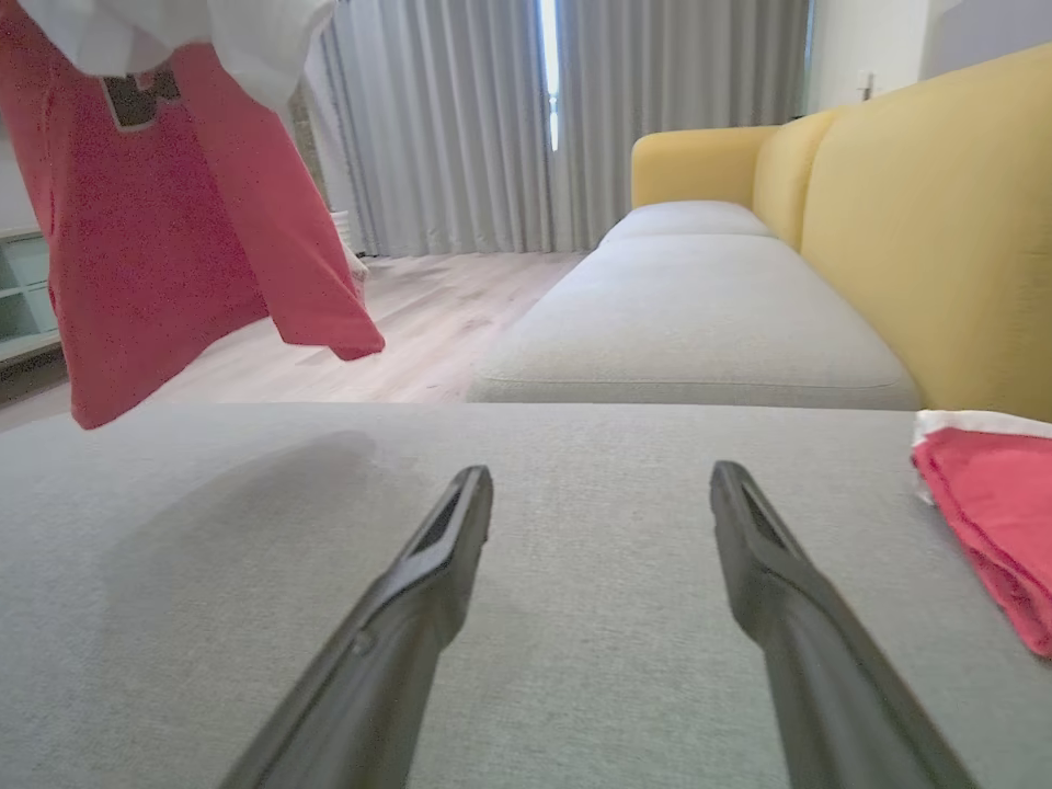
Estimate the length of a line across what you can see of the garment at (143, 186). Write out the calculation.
Physical span ≈ 13.4 cm
Edges: (37, 215), (294, 147)
Span in the image = √((294 - 37)² + (215 - 147)²) = 266 px
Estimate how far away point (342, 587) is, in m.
0.268
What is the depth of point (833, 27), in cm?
245.4
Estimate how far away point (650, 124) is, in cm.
331.4
